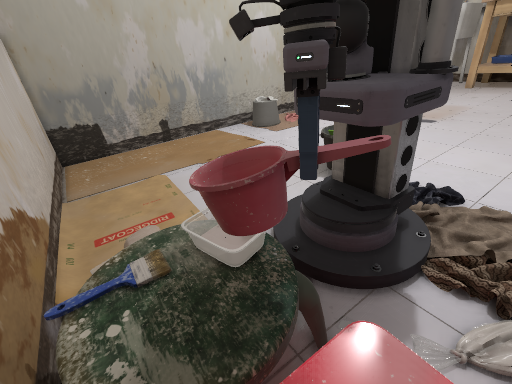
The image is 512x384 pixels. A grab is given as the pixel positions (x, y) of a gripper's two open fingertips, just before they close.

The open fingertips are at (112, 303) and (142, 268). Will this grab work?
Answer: No

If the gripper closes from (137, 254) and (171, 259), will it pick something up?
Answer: No

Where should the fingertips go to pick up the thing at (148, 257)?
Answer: [[111, 278], [121, 294]]

